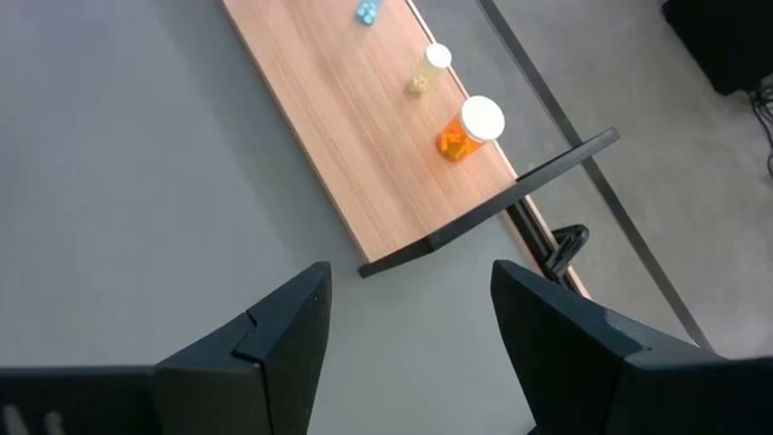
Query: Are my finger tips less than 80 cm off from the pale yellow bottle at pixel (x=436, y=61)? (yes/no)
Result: yes
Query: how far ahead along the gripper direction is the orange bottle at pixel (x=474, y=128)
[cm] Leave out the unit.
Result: 27.0
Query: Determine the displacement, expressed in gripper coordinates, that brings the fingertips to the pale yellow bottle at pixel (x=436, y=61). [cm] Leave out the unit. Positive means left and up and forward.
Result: [-4.1, 6.3, 30.6]
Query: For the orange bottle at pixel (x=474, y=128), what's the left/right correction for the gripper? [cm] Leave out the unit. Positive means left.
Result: -7.3
